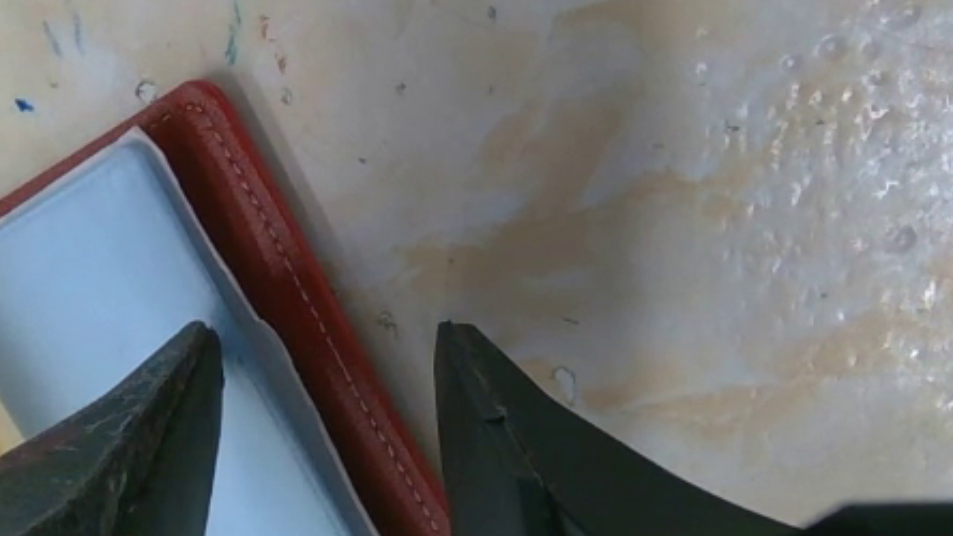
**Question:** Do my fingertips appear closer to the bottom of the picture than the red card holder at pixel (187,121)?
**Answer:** Yes.

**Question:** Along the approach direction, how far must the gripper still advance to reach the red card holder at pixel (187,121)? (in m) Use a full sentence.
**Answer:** Projected onto the approach axis, the distance from the fingertips to the red card holder at pixel (187,121) comes to 0.033 metres.

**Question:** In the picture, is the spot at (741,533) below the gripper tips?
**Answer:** Yes.

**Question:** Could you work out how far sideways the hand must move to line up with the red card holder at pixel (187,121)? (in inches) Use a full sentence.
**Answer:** The lateral move that lines the hand up with the red card holder at pixel (187,121) is 1.0 inches left.

